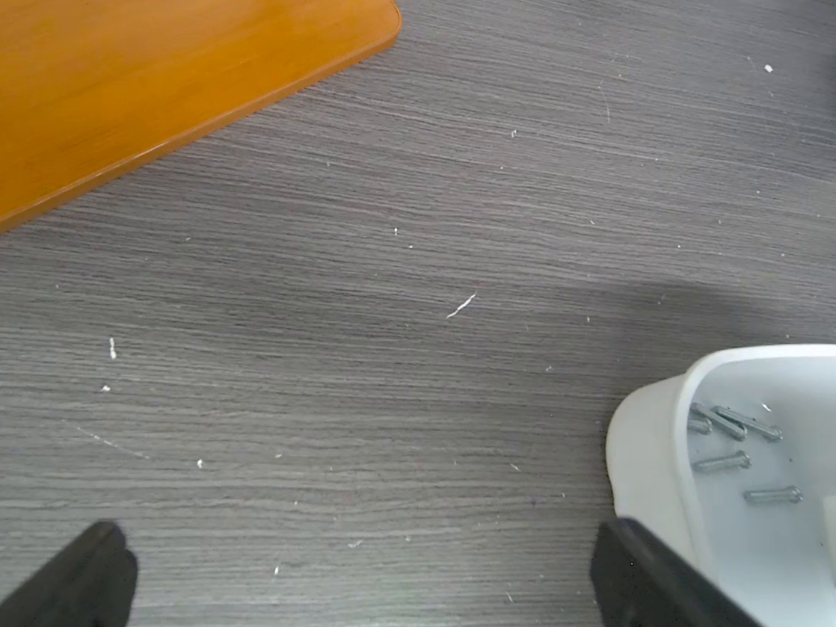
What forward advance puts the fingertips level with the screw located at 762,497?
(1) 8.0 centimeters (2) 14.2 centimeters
2
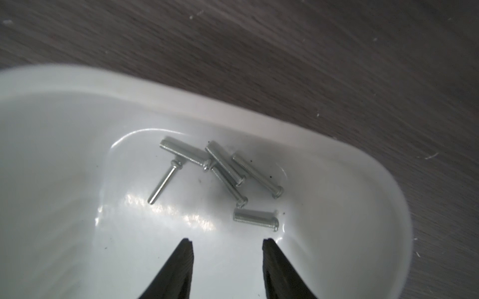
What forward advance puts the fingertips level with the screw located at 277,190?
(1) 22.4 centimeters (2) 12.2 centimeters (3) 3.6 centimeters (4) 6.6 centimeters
3
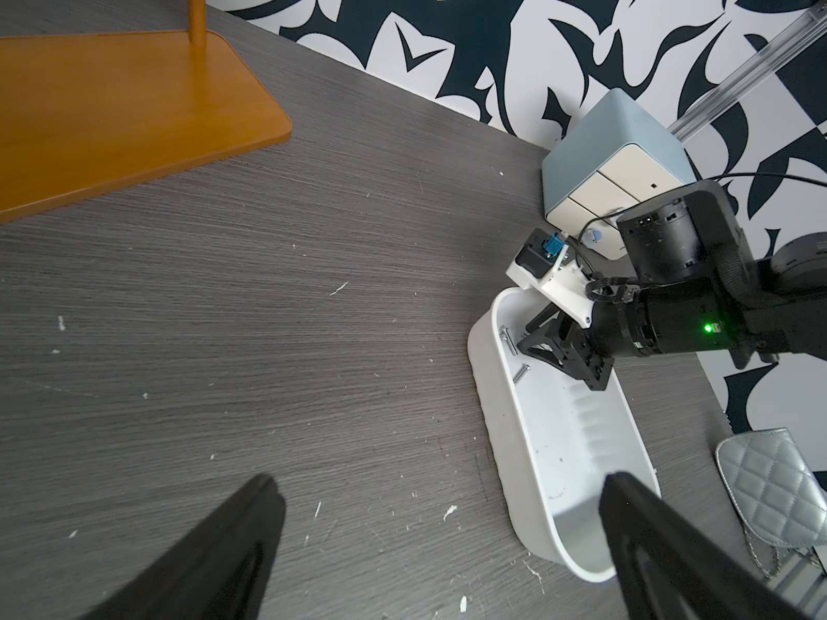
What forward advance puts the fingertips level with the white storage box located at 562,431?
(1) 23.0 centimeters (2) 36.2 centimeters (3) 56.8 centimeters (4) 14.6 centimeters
1
